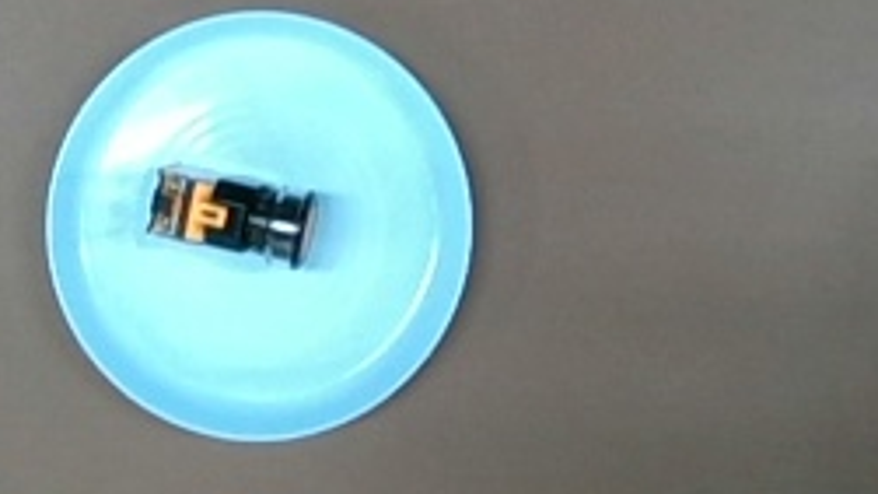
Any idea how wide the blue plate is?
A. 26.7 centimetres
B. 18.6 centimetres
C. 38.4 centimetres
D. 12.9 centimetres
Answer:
B
